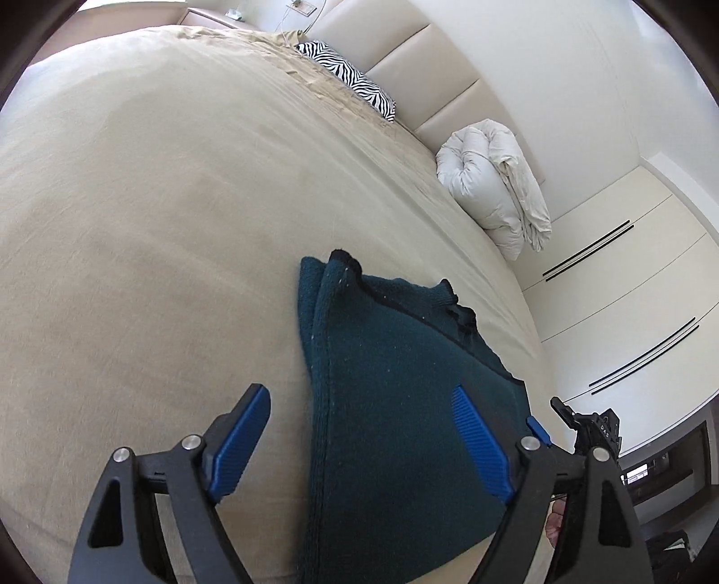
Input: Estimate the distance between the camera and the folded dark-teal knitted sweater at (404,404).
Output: 0.196 m.
